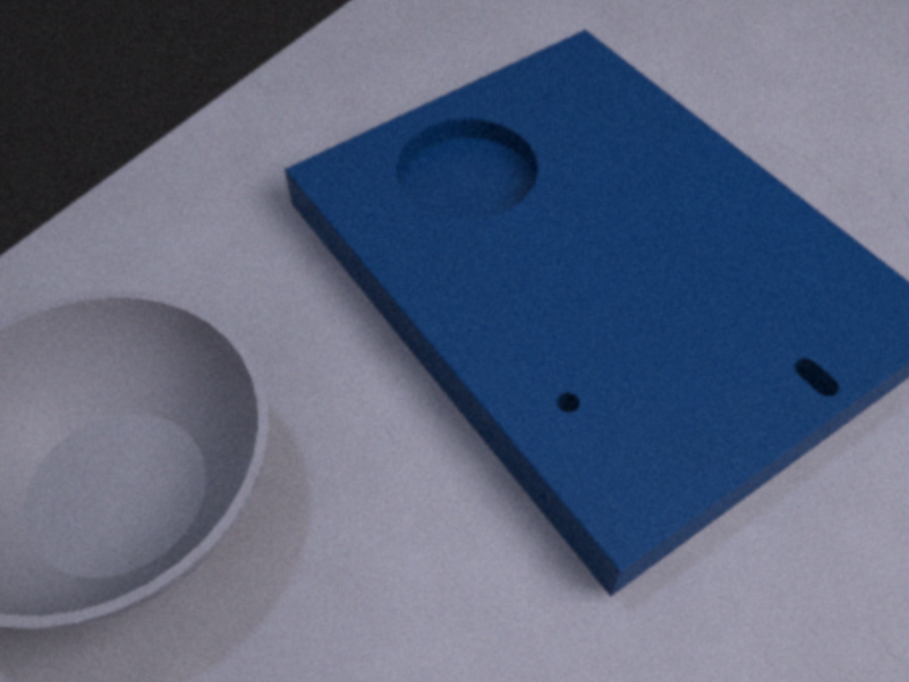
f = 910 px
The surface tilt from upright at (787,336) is 90 deg.
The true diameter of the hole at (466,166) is 5 cm.
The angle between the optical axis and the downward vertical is 35 deg.
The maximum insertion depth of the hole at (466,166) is 1 cm.
